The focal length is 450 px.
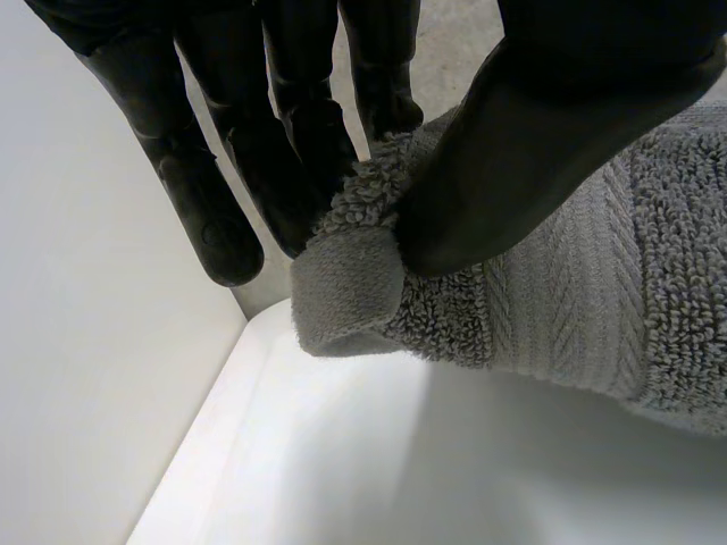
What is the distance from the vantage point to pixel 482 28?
591mm

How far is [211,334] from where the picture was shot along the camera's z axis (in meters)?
0.546

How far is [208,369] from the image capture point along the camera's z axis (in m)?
0.512

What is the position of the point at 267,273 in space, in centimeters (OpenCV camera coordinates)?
(-14.7, -0.5, 67.5)

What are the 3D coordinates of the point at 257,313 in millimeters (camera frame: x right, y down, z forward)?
(-165, 58, 687)

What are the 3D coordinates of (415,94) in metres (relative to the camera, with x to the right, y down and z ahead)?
(0.070, -0.250, 0.611)

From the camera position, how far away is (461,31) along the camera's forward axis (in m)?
0.591

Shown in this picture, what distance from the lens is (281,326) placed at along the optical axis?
0.557 metres

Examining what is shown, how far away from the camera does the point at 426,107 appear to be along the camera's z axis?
616 millimetres

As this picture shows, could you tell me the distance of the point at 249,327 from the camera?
0.596 metres

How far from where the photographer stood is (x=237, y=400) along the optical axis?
0.429 metres

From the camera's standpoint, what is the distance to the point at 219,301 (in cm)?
59.8
